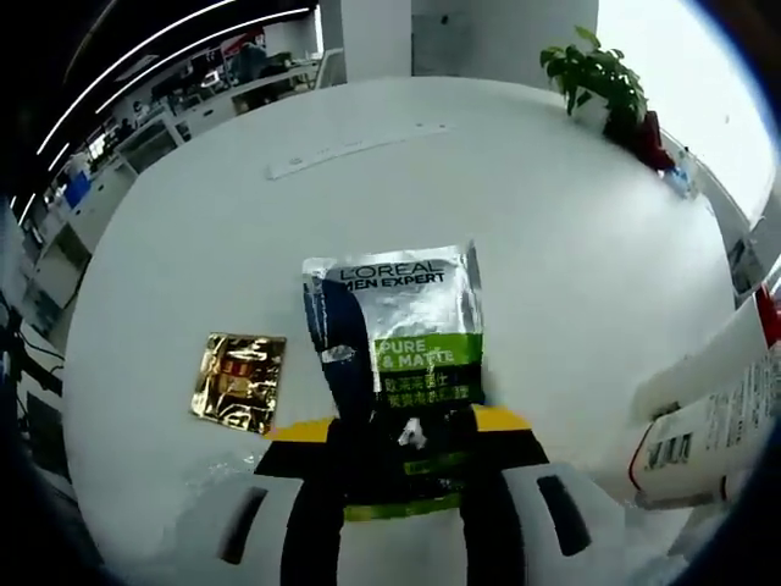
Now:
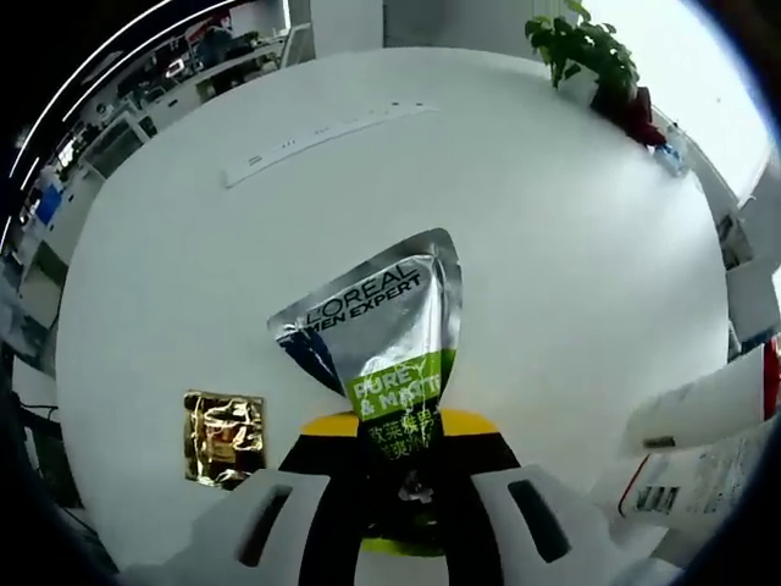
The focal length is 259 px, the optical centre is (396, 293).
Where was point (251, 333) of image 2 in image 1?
[285, 286]
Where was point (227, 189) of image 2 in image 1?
[268, 181]
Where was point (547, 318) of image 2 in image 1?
[546, 292]
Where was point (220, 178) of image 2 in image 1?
[264, 173]
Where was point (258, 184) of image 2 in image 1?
[299, 179]
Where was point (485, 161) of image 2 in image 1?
[496, 172]
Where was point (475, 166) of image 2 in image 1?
[487, 176]
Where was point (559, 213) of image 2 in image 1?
[561, 215]
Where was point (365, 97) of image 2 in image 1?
[395, 117]
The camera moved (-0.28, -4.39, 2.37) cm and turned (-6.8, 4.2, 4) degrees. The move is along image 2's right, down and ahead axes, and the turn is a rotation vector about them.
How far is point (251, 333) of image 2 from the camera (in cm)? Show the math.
In image 1: (285, 286)
Lens distortion: too large to triangulate
Depth ≈ 14.1 cm
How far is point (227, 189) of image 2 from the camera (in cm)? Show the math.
In image 1: (268, 181)
Lens distortion: too large to triangulate
Depth ≈ 20.8 cm
